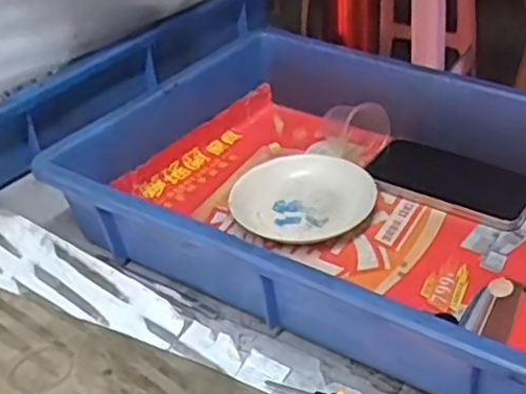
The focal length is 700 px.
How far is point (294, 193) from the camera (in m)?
0.59
